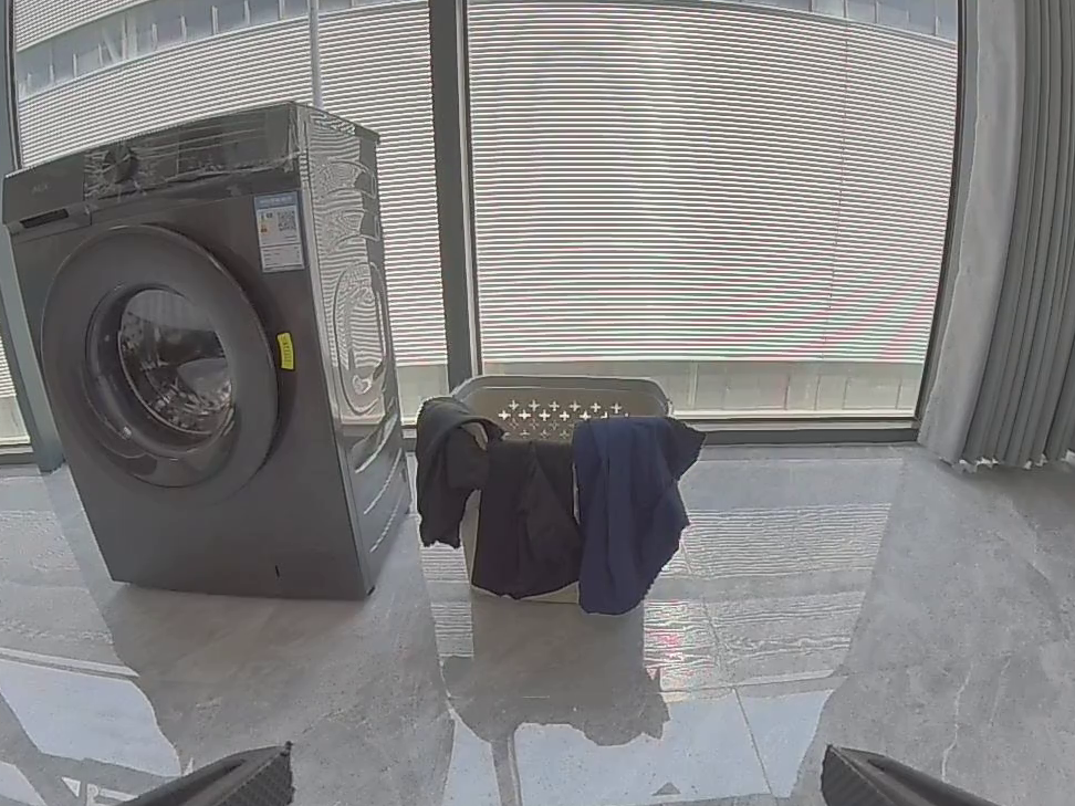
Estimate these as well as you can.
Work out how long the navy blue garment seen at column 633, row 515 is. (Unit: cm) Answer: From one end to the other, the navy blue garment seen at column 633, row 515 is roughly 28.7 centimetres.
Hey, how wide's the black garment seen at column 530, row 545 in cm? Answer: The width of the black garment seen at column 530, row 545 is 15.9 centimetres.
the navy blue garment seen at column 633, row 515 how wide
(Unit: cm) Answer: The navy blue garment seen at column 633, row 515 is roughly 16.5 centimetres across.
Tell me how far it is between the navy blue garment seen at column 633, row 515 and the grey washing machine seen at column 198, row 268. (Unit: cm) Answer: The navy blue garment seen at column 633, row 515 and the grey washing machine seen at column 198, row 268 sit about 73.9 centimetres from each other.
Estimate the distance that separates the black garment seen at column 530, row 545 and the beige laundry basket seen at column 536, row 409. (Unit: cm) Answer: The real-world distance between the black garment seen at column 530, row 545 and the beige laundry basket seen at column 536, row 409 is approximately 31.9 centimetres.
